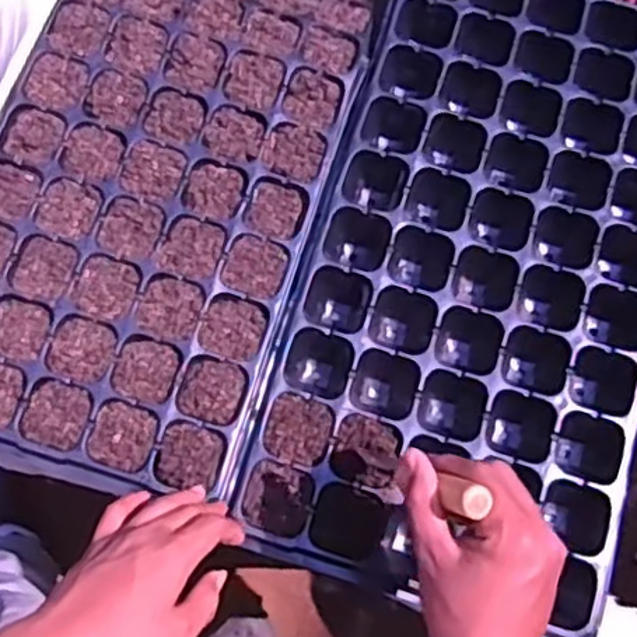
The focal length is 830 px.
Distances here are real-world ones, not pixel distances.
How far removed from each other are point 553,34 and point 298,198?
0.27 meters

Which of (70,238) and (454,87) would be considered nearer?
(70,238)

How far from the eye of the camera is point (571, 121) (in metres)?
0.70

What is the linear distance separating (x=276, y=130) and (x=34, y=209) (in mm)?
206

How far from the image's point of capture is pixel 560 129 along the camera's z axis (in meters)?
0.70

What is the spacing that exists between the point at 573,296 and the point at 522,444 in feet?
0.40

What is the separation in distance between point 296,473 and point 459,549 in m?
0.18

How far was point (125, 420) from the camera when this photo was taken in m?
0.61

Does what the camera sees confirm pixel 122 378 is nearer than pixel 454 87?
Yes

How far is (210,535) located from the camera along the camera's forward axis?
517mm

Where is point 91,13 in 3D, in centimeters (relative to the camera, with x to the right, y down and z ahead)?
(-19.4, -26.1, 70.1)

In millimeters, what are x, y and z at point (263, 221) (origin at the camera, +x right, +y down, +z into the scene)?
(-44, -78, 669)

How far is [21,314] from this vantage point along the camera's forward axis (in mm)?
627

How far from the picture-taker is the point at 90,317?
63.0 cm

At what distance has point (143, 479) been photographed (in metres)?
0.60

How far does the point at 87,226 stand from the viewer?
65.3cm

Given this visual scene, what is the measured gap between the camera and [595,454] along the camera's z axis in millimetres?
646

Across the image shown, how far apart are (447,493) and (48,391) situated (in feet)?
1.03

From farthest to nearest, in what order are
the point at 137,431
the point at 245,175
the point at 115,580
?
the point at 245,175
the point at 137,431
the point at 115,580

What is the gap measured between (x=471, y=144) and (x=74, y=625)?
484 millimetres

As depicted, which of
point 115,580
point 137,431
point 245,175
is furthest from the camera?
point 245,175

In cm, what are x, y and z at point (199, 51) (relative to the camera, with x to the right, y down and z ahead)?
(-10.1, -22.7, 70.1)

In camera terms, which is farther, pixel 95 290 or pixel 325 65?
pixel 325 65
